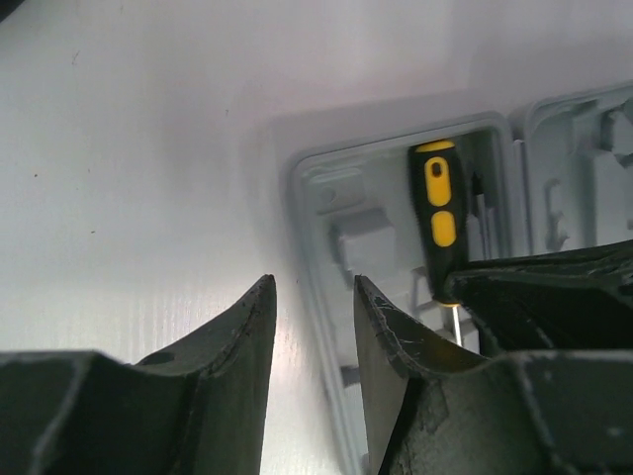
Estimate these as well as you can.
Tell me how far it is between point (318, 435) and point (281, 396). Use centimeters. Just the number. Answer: 4
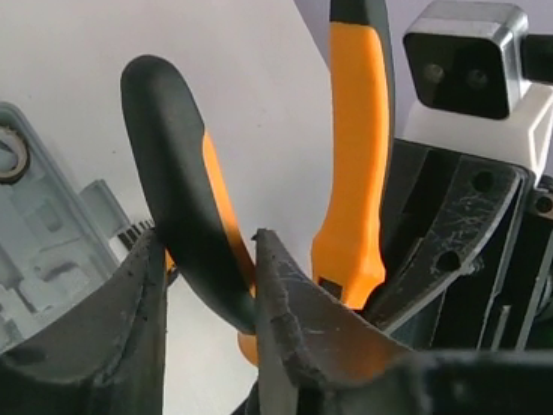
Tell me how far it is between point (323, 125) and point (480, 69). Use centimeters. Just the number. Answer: 50
